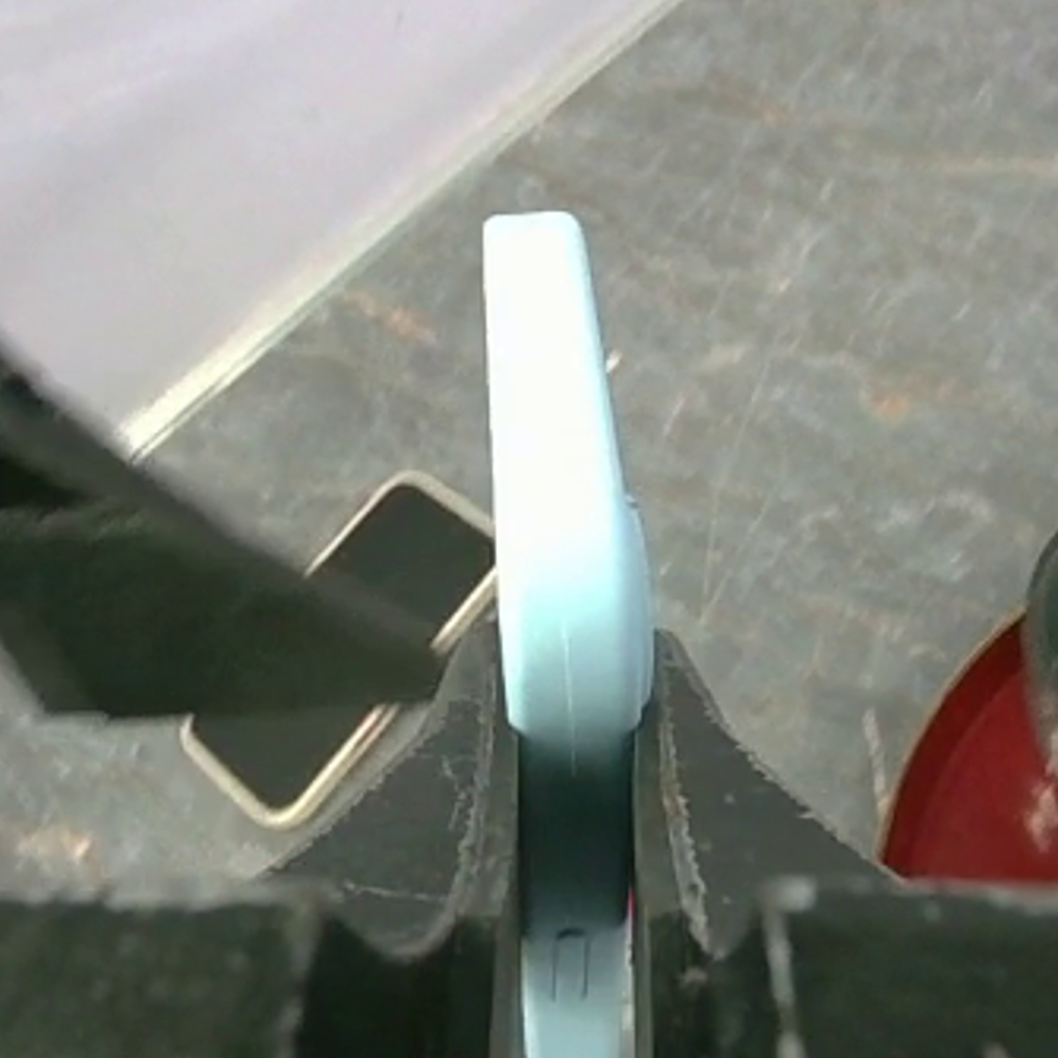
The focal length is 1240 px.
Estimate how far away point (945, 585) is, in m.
0.473
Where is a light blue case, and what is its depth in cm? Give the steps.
Position in the image: (570, 541)
Opposite edges: (510, 710), (645, 702)
Span in the image = √((645 − 510)² + (710 − 702)²) = 135 px
Physical span ≈ 1.2 cm
Distance from the camera = focal length × physical span / span in the image = 1240 × 1.2 / 135 = 11.0 cm
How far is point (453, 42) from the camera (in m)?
0.682
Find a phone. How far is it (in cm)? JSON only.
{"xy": [415, 547], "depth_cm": 53.1}
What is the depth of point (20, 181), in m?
0.570
